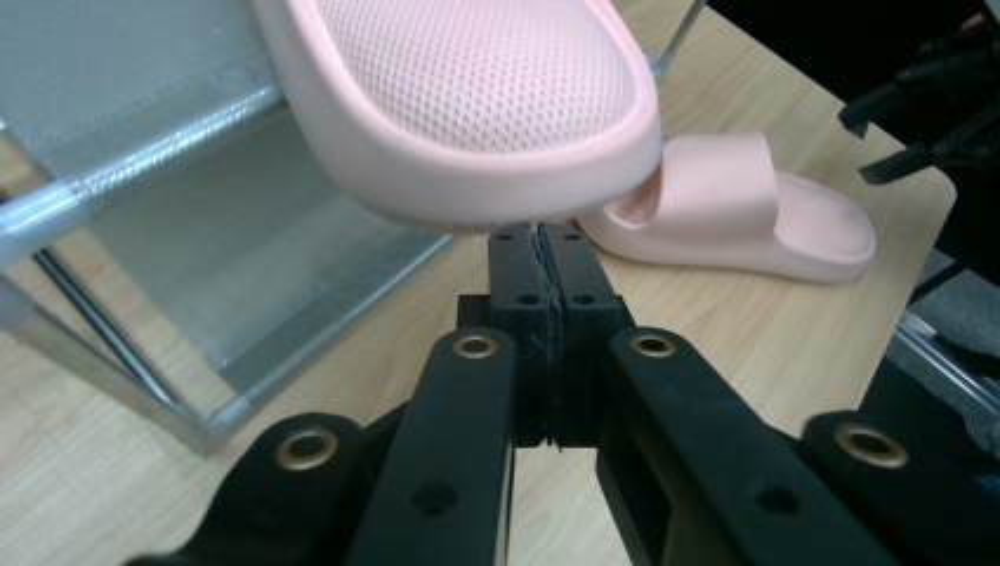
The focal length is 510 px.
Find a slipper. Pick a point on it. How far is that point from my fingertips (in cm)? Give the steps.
Where the fingertips would meet: pixel (522, 261), depth ≈ 10.8 cm
Slipper: pixel (722, 213), depth ≈ 34.6 cm
Forward = object depth - fingertip depth = 34.6 - 10.8 = 23.8 cm
Right of the fingertips ≈ 14.6 cm
Down from the fingertips ≈ -4.3 cm
Total distance = sqrt(forward^2 + right^2 + down^2) = sqrt(23.8^2 + 14.6^2 + (-4.3)^2) = 28.3 cm
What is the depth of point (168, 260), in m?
0.308
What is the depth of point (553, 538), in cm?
28.2
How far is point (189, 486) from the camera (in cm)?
25.7
